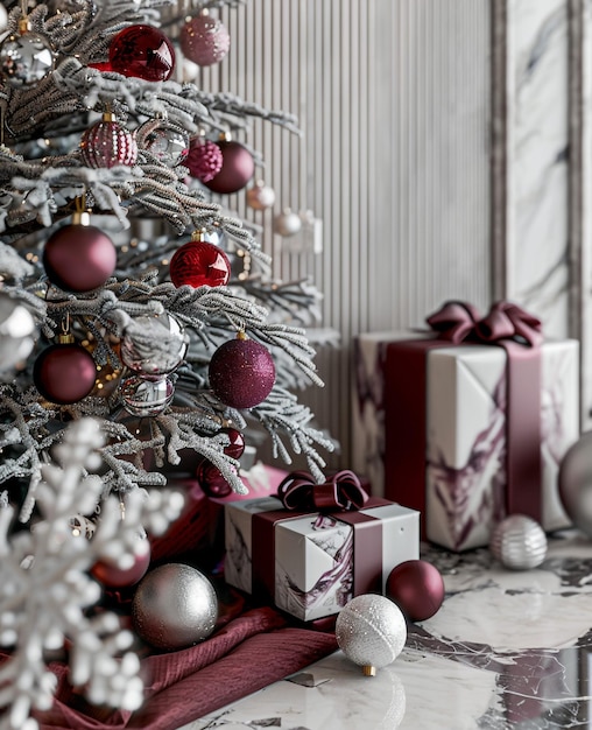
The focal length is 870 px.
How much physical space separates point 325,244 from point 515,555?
696 mm

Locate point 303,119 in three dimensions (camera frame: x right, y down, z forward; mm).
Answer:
(14, -466, 1650)

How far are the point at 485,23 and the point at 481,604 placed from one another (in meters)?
1.30

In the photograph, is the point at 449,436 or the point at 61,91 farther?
the point at 449,436

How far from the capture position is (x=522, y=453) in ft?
4.93

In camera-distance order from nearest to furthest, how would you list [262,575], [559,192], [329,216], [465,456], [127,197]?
[127,197]
[262,575]
[465,456]
[329,216]
[559,192]

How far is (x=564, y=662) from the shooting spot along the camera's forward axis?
106 cm

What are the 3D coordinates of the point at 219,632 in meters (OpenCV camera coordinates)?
(-0.10, 0.34, 1.10)

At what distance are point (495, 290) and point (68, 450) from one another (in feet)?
5.00

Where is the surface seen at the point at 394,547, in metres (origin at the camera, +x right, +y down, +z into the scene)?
(0.13, 0.25, 1.18)

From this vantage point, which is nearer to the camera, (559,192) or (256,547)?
(256,547)

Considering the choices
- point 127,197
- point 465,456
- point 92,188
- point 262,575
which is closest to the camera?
point 92,188

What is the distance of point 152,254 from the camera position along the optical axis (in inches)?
50.5

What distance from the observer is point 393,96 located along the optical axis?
5.82 ft

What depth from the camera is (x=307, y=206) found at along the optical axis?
167 centimetres

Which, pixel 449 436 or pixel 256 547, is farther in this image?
pixel 449 436

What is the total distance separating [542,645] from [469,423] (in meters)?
0.42

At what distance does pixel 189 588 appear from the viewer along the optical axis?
1.04 metres

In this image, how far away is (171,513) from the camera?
0.66 meters

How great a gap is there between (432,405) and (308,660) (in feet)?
1.82

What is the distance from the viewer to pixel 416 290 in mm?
1859

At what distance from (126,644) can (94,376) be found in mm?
346

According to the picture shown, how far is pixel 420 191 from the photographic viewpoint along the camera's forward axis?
1838 mm
